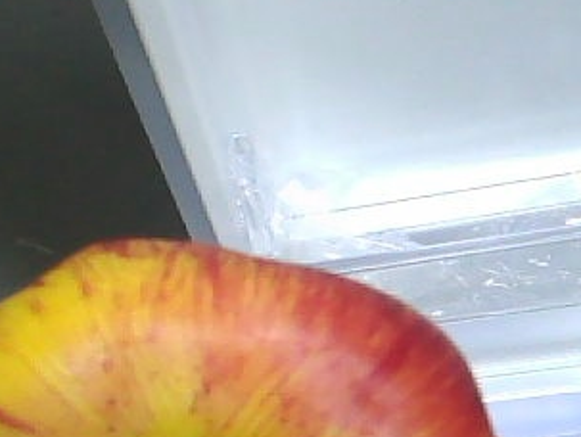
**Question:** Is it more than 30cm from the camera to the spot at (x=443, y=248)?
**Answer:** Yes.

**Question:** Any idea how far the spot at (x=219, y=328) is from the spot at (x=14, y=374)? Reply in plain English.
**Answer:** It comes to 2.0cm.

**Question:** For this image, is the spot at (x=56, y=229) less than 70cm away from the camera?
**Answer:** No.

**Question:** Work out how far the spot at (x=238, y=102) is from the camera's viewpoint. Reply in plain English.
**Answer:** About 40.7cm.

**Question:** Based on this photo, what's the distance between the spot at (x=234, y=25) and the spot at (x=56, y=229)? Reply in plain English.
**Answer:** Around 103.3cm.

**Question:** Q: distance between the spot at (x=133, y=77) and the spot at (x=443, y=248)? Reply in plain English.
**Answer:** ~15.5cm

